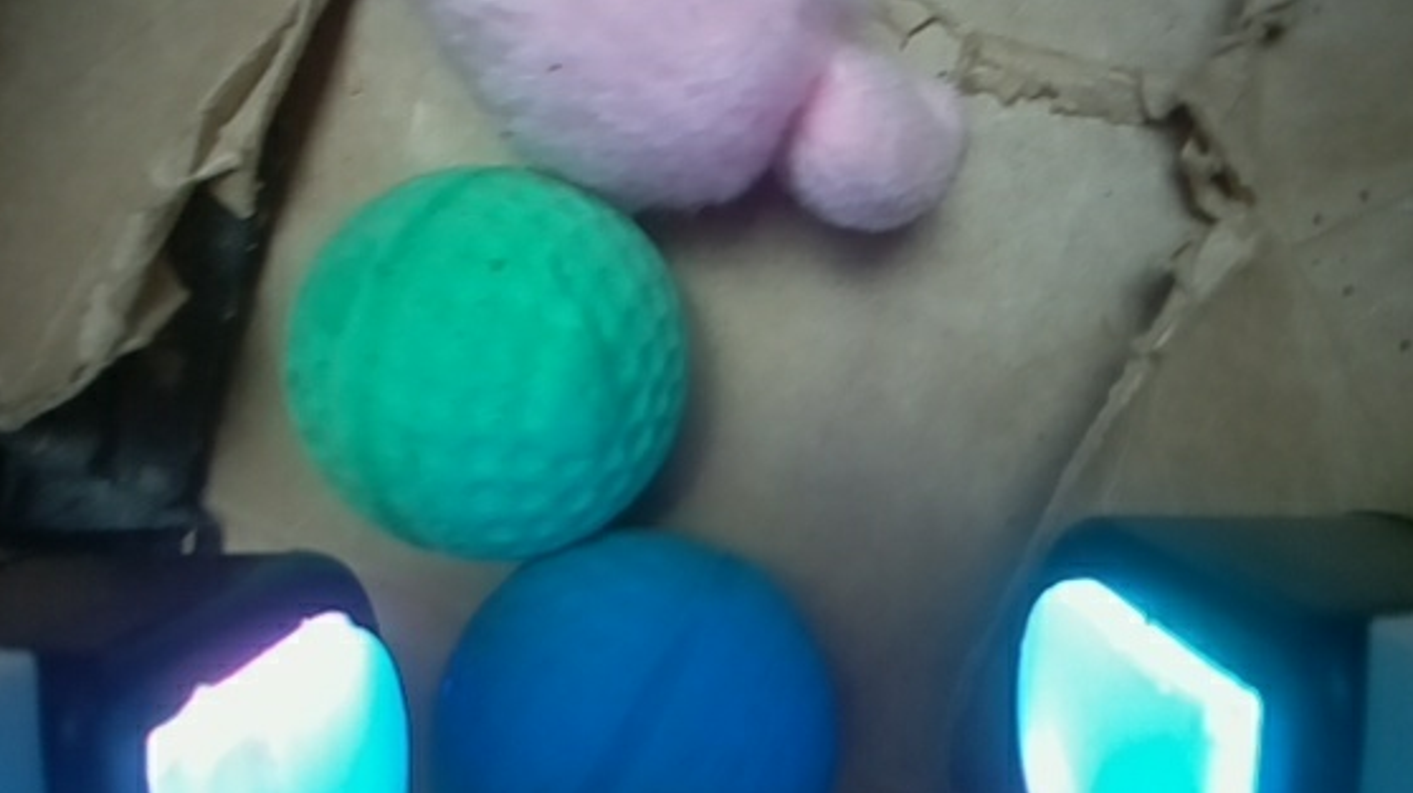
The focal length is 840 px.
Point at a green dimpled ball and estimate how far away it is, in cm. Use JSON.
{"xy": [487, 338], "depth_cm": 7.8}
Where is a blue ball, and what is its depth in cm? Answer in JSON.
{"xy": [639, 718], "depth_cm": 7.5}
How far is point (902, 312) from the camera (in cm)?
10.0
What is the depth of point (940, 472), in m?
0.10
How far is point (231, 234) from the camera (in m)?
0.11
